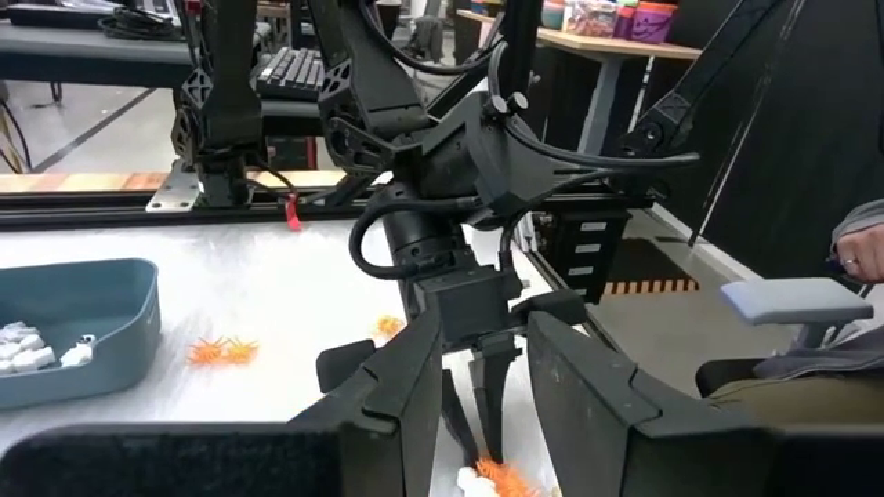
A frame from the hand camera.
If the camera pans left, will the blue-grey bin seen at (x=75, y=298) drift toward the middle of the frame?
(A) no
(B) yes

(B) yes

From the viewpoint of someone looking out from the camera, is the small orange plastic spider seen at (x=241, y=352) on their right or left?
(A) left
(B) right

(A) left

